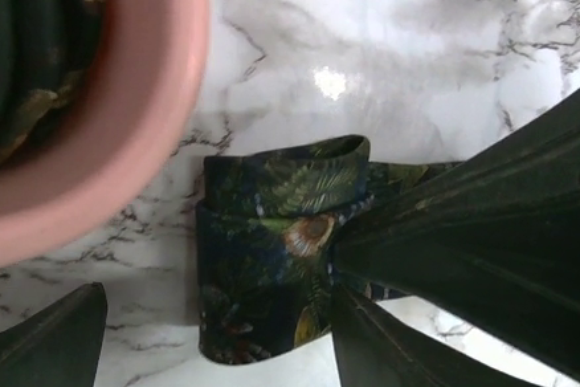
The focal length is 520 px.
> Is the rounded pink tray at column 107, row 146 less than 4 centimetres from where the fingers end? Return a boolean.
false
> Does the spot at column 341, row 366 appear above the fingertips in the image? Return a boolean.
false
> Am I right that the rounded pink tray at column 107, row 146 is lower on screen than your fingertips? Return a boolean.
false
